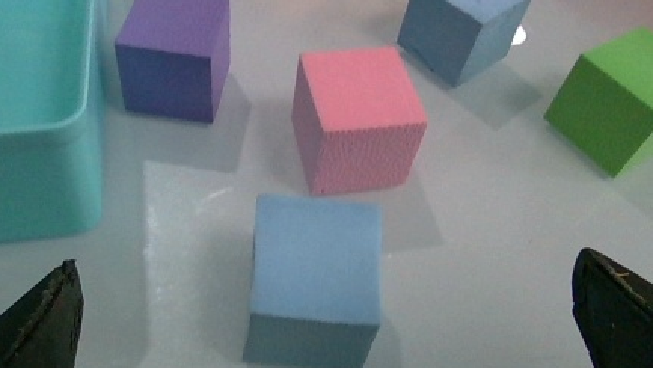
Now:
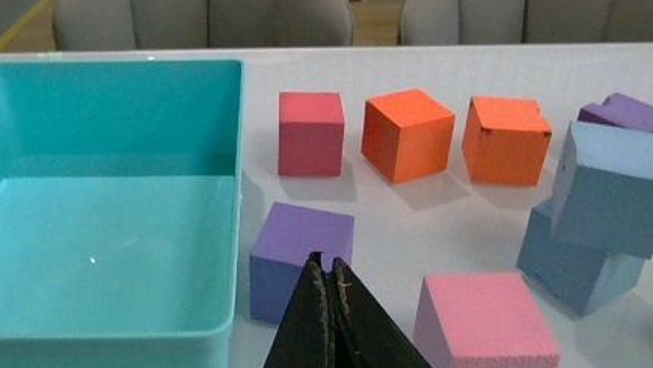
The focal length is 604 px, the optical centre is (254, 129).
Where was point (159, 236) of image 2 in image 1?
[20, 32]
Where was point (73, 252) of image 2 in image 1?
out of view
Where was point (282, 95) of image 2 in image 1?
out of view
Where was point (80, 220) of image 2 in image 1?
out of view
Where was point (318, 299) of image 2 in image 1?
on the gripper
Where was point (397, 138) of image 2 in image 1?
out of view
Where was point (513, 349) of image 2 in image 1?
[382, 120]
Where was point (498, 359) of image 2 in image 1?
[367, 131]
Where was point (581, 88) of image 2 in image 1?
out of view
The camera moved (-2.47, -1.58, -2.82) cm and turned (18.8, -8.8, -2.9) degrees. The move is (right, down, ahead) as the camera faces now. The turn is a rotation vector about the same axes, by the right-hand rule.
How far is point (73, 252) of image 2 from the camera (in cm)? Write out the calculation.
Match in image 1: out of view, so can't triangulate
Depth ≈ 47.5 cm
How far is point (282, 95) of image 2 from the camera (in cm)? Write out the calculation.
Match in image 1: out of view, so can't triangulate
Depth ≈ 57.3 cm
